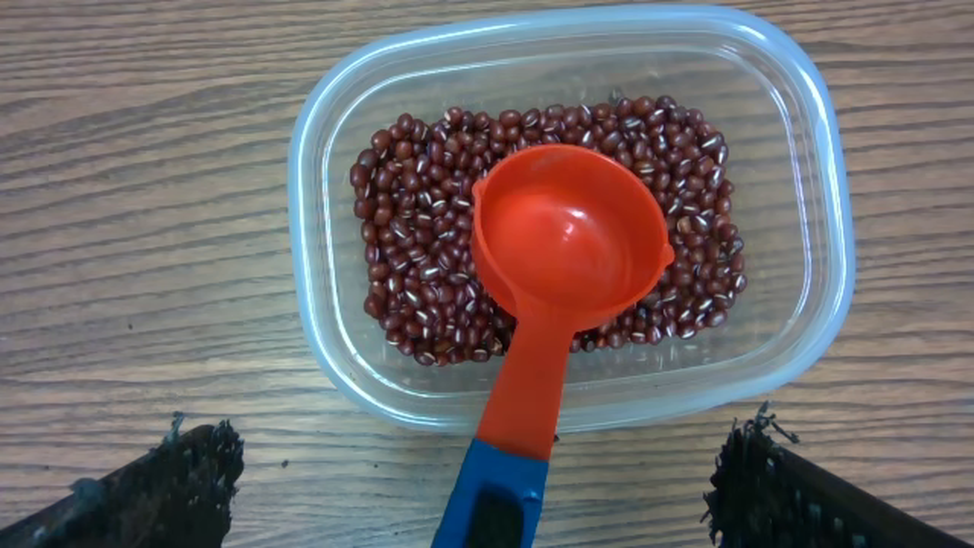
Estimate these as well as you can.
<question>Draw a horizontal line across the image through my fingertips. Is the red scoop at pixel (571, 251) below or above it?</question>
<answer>above</answer>
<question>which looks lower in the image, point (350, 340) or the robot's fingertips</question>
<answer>the robot's fingertips</answer>
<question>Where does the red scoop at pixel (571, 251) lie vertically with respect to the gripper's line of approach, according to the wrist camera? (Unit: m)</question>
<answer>up 0.005</answer>
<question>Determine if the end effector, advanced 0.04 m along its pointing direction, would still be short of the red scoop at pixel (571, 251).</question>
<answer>yes</answer>
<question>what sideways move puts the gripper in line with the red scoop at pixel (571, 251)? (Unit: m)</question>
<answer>right 0.031</answer>
